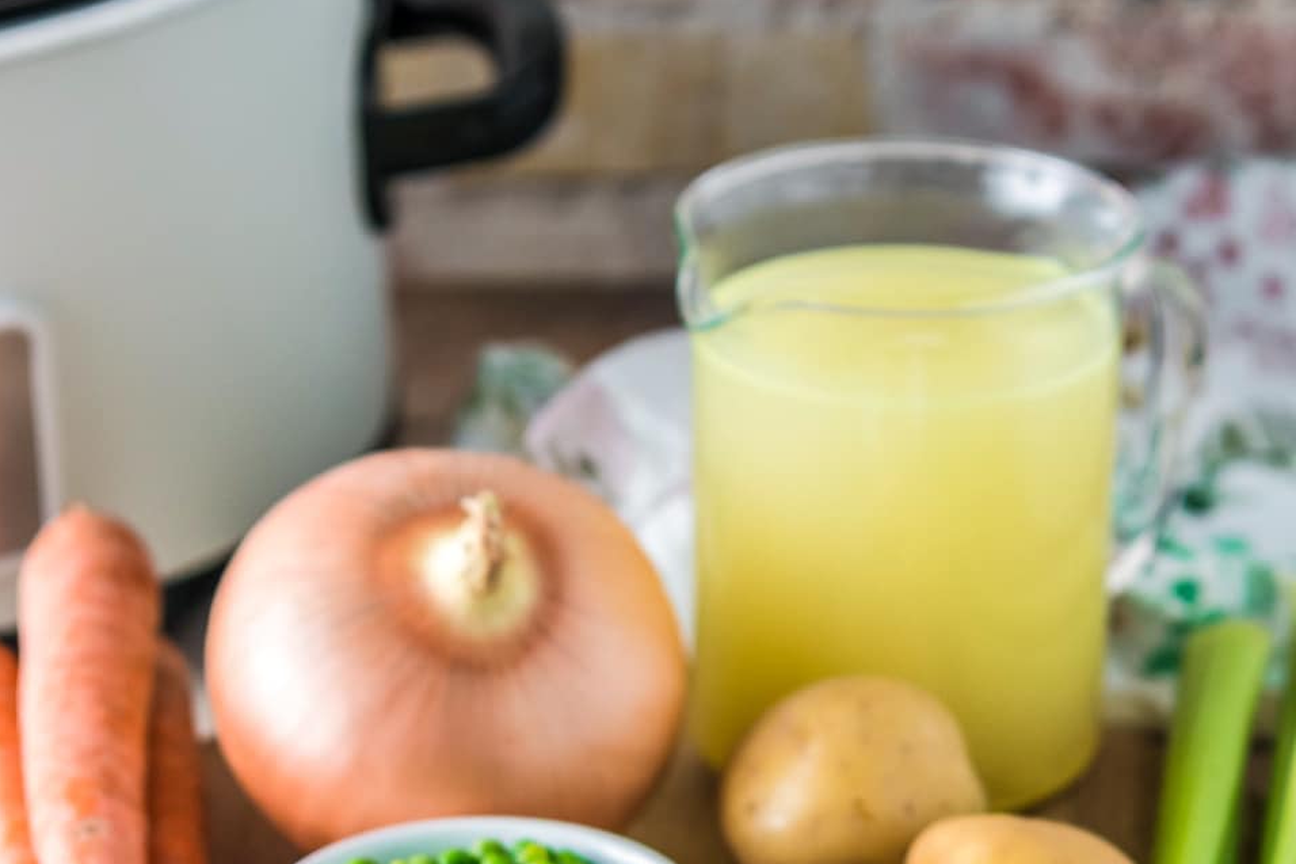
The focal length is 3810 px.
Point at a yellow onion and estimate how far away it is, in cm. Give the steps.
Position in the image: (441, 651)
Edge pixels: (206, 651), (685, 655)
Apparent span = sqrt((685 - 206)^2 + (655 - 651)^2) = 479 px
Actual span: about 10.3 cm
Depth = focal length * actual span / apparent span = 3810 * 10.3 / 479 = 81.9 cm
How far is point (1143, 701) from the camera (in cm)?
92.9
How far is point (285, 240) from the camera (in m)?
0.94
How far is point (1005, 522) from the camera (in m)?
0.84
